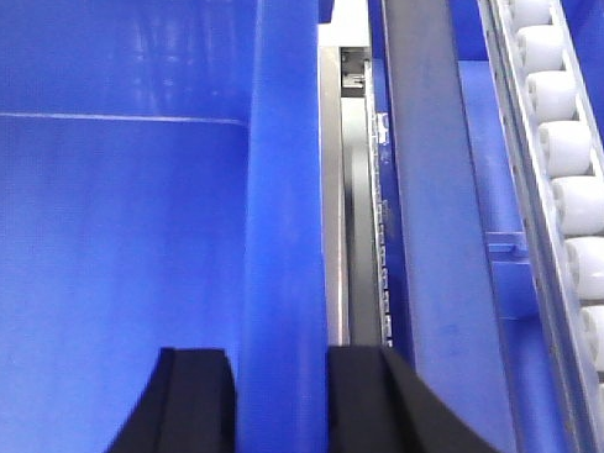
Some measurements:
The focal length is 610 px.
What's the camera's distance to the rollers at column 568, row 203? 12.3 in
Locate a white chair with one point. I can't find the white chair in this picture.
